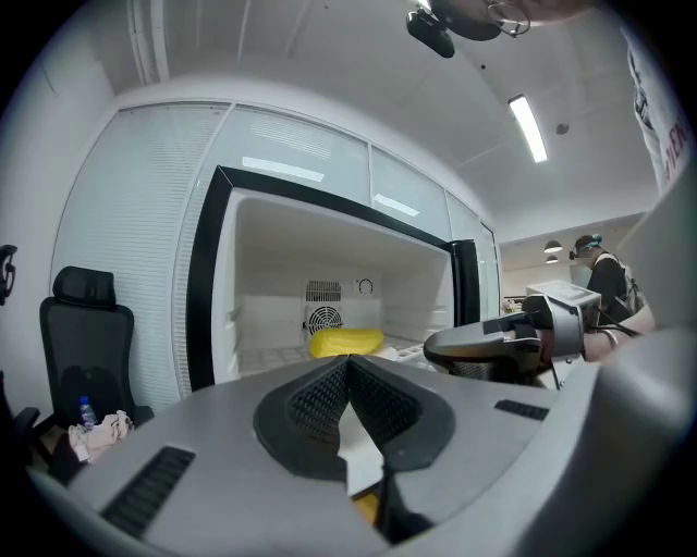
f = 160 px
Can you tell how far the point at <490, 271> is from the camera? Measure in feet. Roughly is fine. about 7ft
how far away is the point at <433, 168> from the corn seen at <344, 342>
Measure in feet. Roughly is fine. about 8ft
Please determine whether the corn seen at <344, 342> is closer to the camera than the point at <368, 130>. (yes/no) yes
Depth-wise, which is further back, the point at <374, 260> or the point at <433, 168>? the point at <433, 168>
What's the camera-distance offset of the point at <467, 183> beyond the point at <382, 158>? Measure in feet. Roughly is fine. about 3ft
